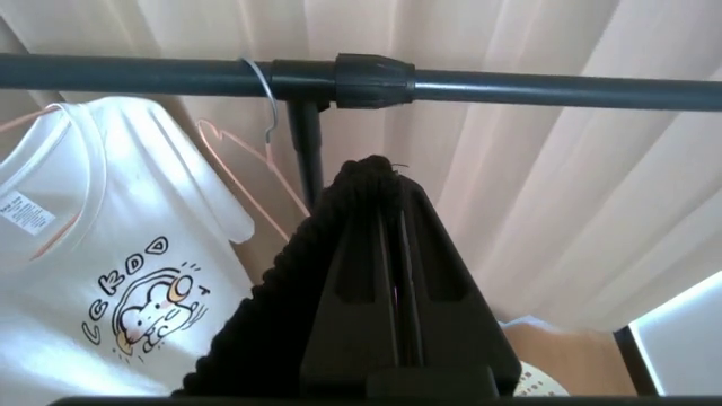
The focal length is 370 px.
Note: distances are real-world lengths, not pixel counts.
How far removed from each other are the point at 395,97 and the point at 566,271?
920 millimetres

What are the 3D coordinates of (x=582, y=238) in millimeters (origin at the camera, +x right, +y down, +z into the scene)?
(508, 79, 830)

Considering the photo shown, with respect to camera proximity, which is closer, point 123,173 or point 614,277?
point 123,173

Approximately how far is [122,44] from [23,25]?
0.12 meters

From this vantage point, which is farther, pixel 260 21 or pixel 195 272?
pixel 195 272

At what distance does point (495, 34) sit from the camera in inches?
17.78

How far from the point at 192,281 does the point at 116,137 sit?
30.0cm

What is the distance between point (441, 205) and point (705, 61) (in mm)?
444

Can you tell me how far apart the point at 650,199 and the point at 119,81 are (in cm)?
85.5

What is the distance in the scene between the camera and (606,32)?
1.435ft

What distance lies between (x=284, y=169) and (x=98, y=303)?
1.159 feet

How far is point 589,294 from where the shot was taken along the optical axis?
1.05 m

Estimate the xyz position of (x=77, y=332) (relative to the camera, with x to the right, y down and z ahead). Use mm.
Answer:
(-349, 159, 449)

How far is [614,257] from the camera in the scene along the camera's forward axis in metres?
0.88

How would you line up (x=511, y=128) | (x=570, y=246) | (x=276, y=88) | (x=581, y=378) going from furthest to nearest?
(x=581, y=378) → (x=570, y=246) → (x=511, y=128) → (x=276, y=88)

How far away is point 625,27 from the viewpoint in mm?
431

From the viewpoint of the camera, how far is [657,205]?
0.71 meters

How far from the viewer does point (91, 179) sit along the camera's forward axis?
1.362ft

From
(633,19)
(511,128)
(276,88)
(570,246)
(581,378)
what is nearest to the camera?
(276,88)

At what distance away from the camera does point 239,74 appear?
0.24 metres

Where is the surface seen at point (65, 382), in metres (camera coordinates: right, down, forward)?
(-0.360, 0.220, 0.446)

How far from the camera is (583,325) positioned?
4.012ft
